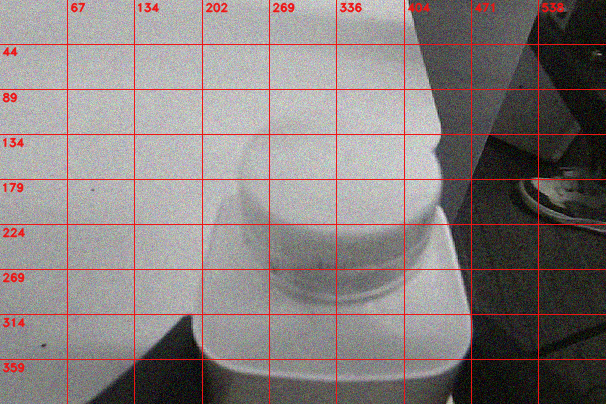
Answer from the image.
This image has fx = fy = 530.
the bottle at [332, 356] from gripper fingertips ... 2.3 cm.
